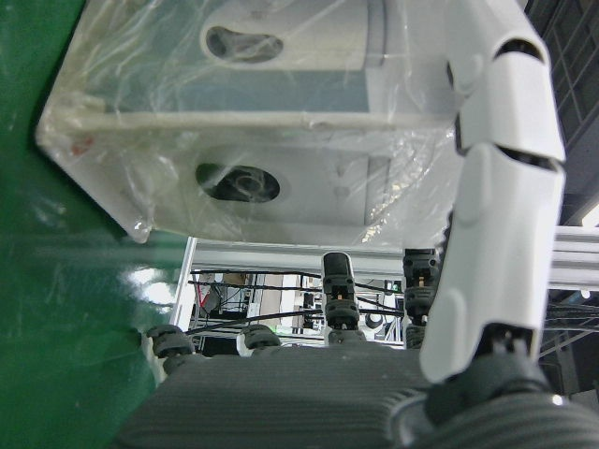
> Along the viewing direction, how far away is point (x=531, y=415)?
9.5 cm
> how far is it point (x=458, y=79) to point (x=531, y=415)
9.4 cm
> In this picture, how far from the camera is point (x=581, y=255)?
43.8 cm
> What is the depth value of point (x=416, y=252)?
24.9 cm
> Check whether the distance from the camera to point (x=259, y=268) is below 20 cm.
No
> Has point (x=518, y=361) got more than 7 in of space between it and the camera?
No
